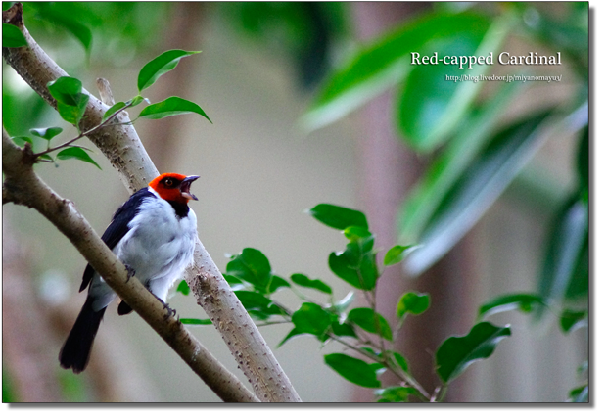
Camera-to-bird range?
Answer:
560 millimeters
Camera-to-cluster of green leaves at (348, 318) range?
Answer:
594 millimeters
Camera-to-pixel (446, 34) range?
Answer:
862 millimeters
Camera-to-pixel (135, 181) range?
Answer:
540 millimeters
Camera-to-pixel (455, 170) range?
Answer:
879 millimeters
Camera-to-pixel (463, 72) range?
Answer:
827 millimeters
